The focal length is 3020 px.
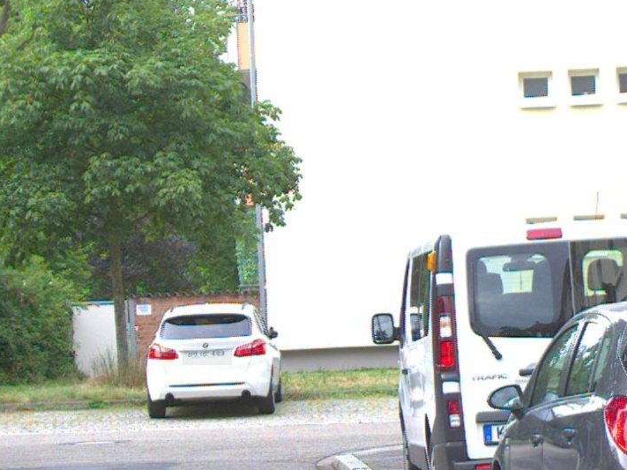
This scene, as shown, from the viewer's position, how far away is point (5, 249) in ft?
185

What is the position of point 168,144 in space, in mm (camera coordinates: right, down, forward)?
(-2328, -1445, 48588)

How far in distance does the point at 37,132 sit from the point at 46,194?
1.07 m

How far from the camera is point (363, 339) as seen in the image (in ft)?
190

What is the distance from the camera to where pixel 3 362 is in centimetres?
5522

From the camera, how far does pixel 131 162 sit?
46236 mm

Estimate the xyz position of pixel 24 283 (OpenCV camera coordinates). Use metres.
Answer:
(-5.38, 0.90, 56.06)

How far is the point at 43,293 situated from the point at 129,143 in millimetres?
10277

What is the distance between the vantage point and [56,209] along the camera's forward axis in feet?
154

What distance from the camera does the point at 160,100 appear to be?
48.3m

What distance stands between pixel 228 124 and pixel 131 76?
175 cm

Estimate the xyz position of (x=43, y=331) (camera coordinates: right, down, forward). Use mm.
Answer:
(-5024, 1797, 56180)

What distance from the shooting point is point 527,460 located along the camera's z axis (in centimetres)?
1616

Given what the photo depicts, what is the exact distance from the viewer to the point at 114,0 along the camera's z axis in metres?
48.0

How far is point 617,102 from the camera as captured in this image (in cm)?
5804
